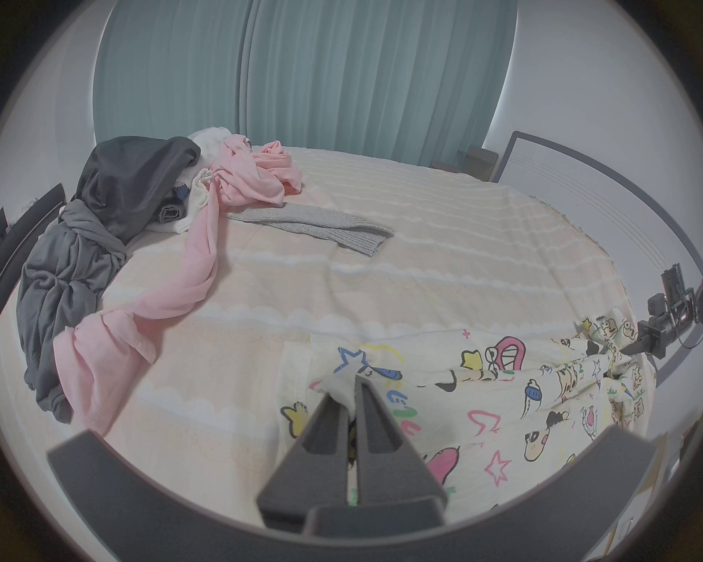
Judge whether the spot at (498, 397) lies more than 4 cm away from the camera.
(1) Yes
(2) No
1

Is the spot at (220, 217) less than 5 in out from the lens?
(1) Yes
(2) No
2

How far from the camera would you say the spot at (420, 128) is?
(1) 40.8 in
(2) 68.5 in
1

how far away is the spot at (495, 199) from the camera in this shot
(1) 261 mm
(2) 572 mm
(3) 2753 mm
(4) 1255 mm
2

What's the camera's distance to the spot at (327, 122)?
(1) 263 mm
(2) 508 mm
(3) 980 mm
3

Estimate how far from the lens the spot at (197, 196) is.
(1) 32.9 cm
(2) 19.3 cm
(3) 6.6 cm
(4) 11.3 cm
2

